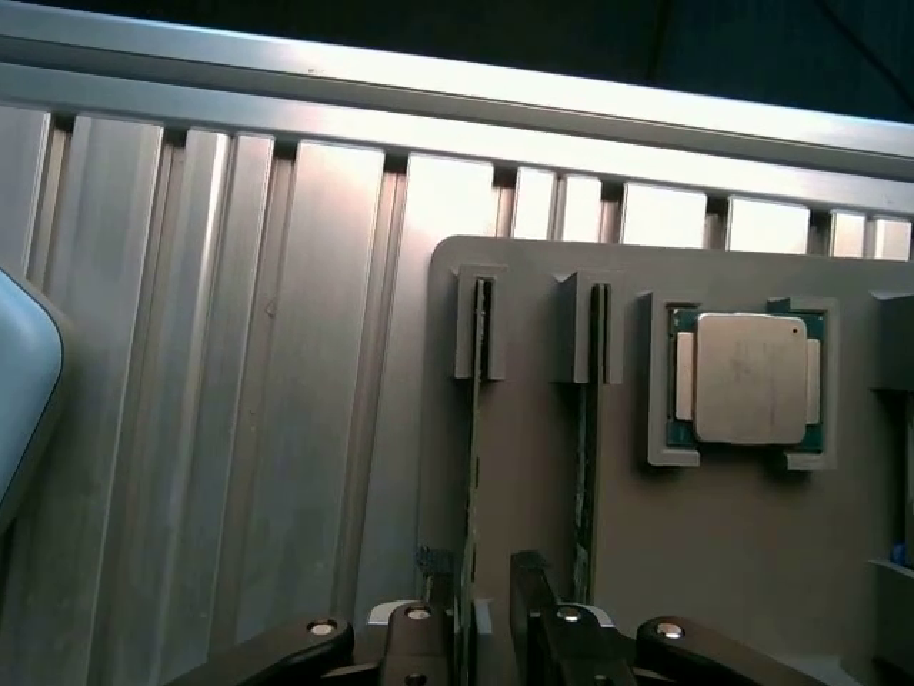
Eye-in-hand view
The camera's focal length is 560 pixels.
object width the square silver processor seen at (750, 356) ... 3.8 cm
depth reading for the square silver processor seen at (750, 356) ... 18.3 cm
